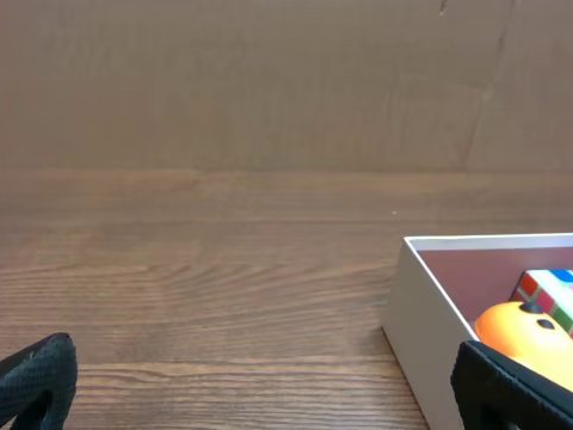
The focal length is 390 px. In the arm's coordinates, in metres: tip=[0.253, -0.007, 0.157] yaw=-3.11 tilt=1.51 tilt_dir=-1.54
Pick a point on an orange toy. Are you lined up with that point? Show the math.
Orange toy: at (517, 330)
Spot straight below the gripper: below the picture
Gap right in the picture ~ 0.166 m
Gap up in the picture ~ 0.114 m
Picture right, in the arm's axes = (cos(yaw), sin(yaw)) = (cos(-3.11), sin(-3.11)) = (-1.000, -0.032)
Picture up, in the arm's axes = (-sin(yaw), cos(yaw)) = (0.032, -1.000)
Move = gap right * picture right + gap up * picture up = 0.166 * (-1.000, -0.032) + 0.114 * (0.032, -1.000) = (-0.162, -0.119) m
New position = tip + move = (0.253, -0.007) + (-0.162, -0.119) = (0.091, -0.126) m
Distance to move = sqrt((-0.162)**2 + (-0.119)**2) = 0.201 m
Lined up (within 0.02 m)? 0.201 >= 0.02, so no
